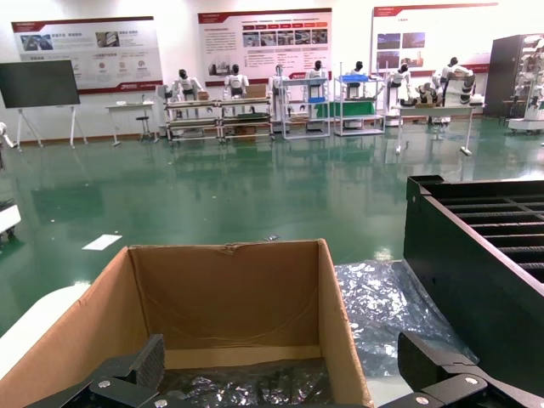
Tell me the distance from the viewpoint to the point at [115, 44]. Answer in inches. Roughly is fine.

234 inches

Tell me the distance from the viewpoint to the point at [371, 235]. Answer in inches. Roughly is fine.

95 inches

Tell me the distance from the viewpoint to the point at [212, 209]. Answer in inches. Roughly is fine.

121 inches

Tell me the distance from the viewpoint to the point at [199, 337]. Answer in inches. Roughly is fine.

18 inches

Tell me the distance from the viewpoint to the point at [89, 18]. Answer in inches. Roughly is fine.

229 inches

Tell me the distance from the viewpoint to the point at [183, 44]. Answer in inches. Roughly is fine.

238 inches

